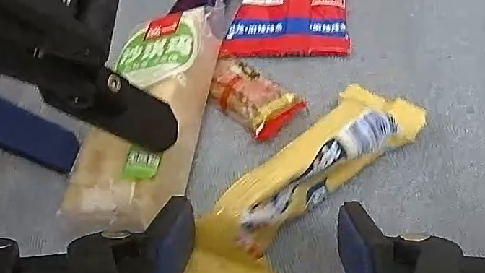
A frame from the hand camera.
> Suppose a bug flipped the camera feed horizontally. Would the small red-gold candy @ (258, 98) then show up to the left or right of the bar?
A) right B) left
B
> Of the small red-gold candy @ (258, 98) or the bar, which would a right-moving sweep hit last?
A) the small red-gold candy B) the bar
A
